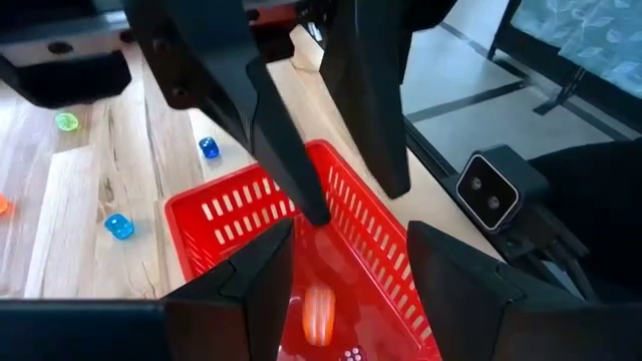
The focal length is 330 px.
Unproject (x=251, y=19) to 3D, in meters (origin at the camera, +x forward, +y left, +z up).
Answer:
(0.119, 0.026, 0.060)

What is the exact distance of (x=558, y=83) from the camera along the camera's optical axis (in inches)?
68.11

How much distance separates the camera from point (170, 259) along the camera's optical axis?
0.776 feet

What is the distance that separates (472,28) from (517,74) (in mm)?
616

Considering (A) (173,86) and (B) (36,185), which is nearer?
(A) (173,86)

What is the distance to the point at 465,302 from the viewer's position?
71mm

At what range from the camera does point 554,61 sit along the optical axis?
170.5cm

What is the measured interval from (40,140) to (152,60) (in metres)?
0.33

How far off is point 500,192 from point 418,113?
5.182 ft

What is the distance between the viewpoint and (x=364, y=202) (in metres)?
0.20

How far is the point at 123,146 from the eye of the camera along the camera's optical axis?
318 mm

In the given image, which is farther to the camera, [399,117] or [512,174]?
[512,174]

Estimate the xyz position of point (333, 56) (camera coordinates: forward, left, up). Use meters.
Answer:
(0.126, -0.004, 0.049)

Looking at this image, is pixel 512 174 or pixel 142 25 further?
pixel 512 174

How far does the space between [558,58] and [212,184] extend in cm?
207.5

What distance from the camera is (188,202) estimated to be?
0.20m

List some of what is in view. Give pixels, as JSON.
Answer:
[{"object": "orange die", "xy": [319, 311]}]

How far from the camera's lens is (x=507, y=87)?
1.84 m
